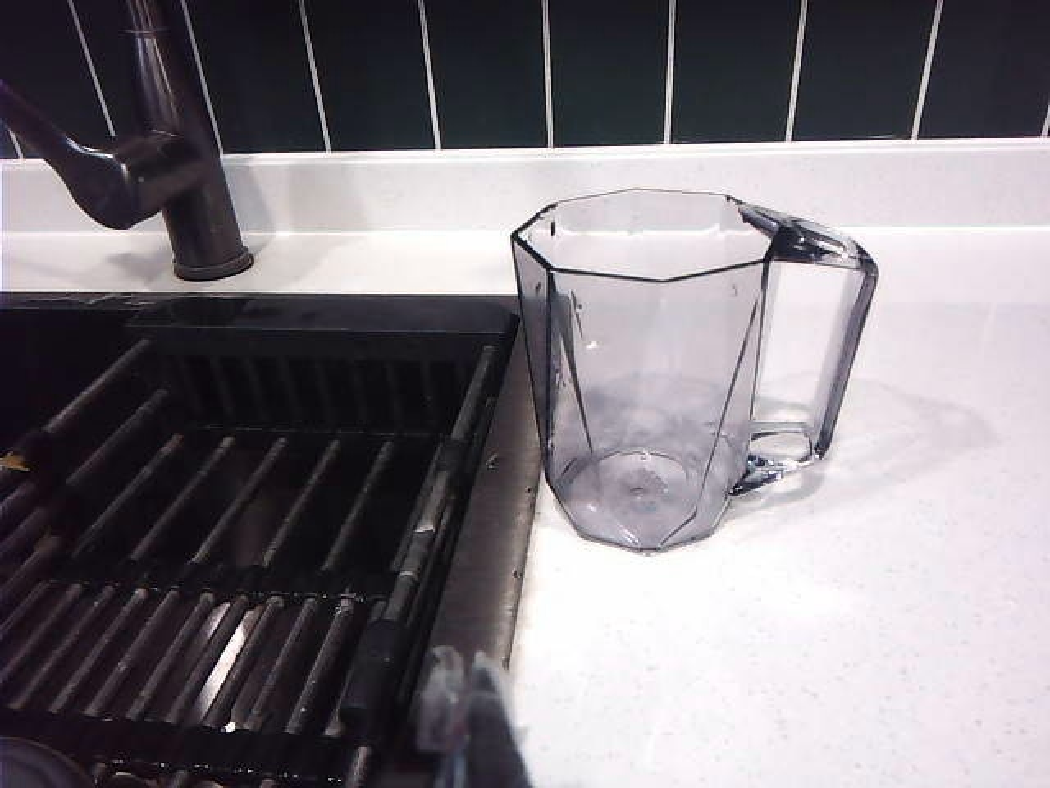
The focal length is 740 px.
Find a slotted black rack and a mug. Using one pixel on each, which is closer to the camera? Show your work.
Slotted black rack: pixel (248, 526), depth ≈ 37.5 cm
Mug: pixel (658, 371), depth ≈ 21.2 cm
Depths: 21.2 < 37.5
Closer: mug
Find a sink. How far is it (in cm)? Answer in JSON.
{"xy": [494, 542], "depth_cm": 25.0}
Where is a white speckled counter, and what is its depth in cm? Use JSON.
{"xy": [822, 624], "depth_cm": 22.3}
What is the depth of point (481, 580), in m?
0.235
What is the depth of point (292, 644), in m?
0.301
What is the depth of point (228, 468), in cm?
40.9
